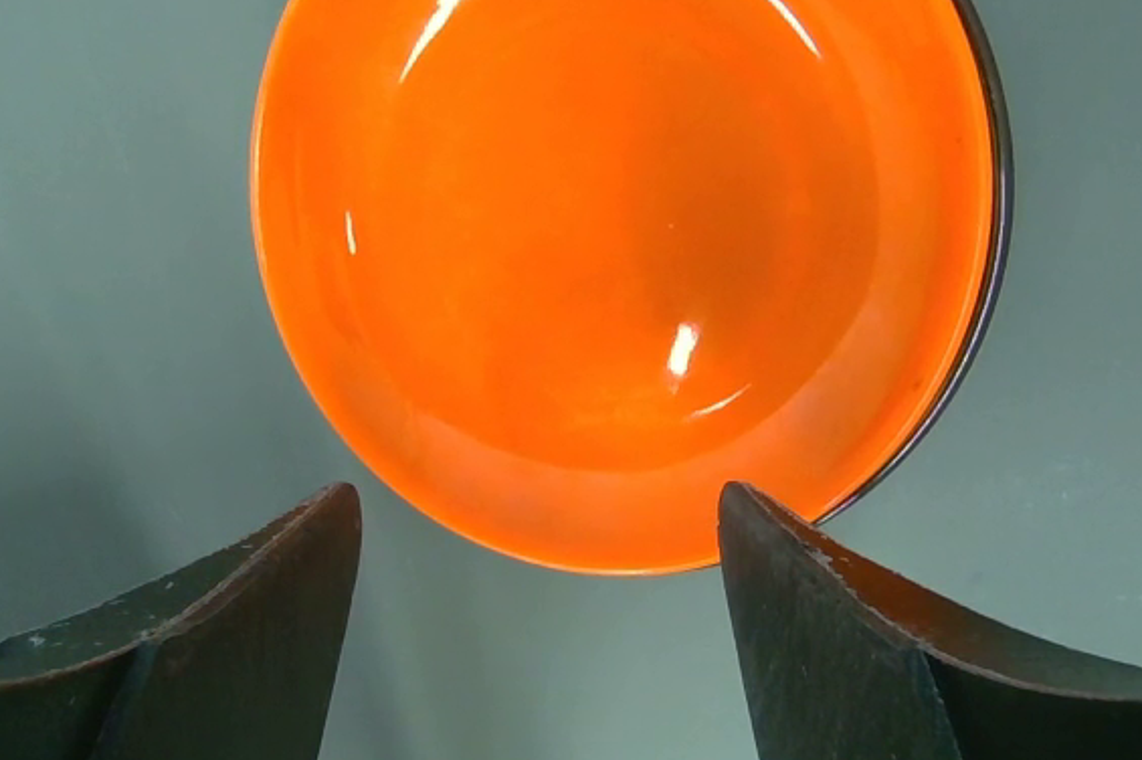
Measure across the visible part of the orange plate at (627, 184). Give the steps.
Physical span ≈ 15.3 cm
Opposite edges: (257, 237), (997, 237)
Span in the image = 997 − 257 = 740 px
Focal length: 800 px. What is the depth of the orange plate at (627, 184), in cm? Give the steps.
Distance = focal length × physical span / span in the image = 800 × 15.3 / 740 = 16.5 cm
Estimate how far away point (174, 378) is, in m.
0.240
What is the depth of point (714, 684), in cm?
20.9
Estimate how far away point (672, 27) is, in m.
0.159
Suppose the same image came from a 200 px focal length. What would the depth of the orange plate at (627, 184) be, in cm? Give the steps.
Distance = focal length × physical span / span in the image = 200 × 15.3 / 740 = 4.1 cm
